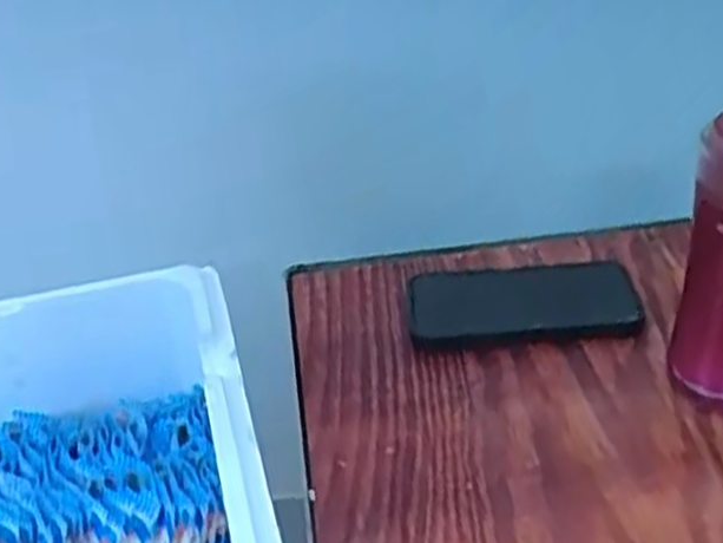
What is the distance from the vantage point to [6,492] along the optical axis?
28.12 inches

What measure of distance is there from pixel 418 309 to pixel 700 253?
0.216 meters

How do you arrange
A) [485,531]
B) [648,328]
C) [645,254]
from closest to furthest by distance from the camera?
1. [485,531]
2. [648,328]
3. [645,254]

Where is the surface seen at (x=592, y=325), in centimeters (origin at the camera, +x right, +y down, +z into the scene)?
(16.7, 3.9, 66.4)

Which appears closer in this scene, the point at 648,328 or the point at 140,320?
the point at 648,328

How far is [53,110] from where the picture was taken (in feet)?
1.401

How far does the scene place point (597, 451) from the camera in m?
0.564

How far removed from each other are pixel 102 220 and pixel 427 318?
24.2cm

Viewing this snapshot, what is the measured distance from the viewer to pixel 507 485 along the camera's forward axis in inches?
21.69

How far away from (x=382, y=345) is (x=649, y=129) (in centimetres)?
48.8

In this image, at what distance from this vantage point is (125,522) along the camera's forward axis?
0.708m

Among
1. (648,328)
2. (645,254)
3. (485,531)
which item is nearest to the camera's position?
(485,531)

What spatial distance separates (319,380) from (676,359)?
0.240m

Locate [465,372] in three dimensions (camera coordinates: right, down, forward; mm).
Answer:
(72, 69, 637)

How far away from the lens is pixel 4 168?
1.681 feet

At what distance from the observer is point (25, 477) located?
0.723m

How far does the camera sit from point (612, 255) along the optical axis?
28.85 inches

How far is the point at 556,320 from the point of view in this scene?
0.673 metres

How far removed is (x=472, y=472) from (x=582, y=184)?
0.530 metres

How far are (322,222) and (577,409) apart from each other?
346mm

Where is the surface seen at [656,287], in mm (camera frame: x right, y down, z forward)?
(218, 12, 680)

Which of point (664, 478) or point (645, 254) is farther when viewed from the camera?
point (645, 254)

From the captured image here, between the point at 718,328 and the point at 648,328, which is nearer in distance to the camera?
the point at 718,328
